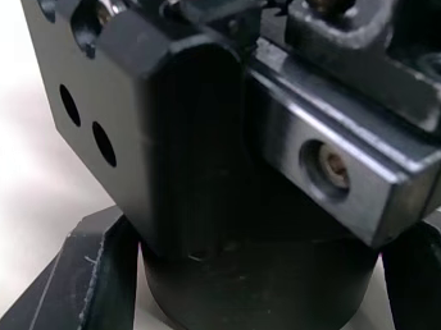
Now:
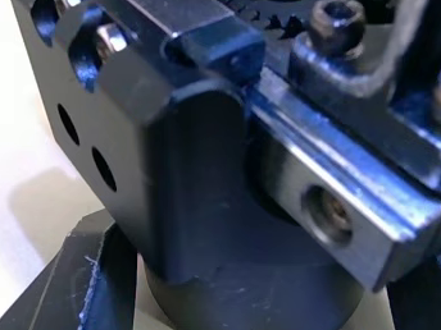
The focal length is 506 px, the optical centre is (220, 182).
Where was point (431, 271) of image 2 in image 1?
on the gripper
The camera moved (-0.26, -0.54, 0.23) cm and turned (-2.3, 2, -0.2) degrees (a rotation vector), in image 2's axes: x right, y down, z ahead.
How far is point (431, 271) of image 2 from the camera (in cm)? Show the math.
Same point in image 1: it moves with the camera, so can't triangulate
Estimated depth ≈ 7.2 cm
